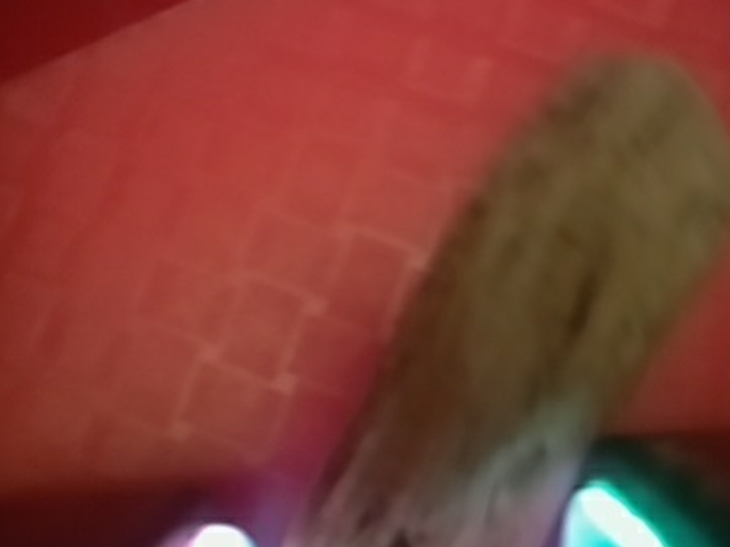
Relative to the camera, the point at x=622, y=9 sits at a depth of 74 millimetres.
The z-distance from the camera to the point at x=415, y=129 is 73 millimetres.
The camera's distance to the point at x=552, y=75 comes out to 73 millimetres.
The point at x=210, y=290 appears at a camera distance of 72 millimetres.
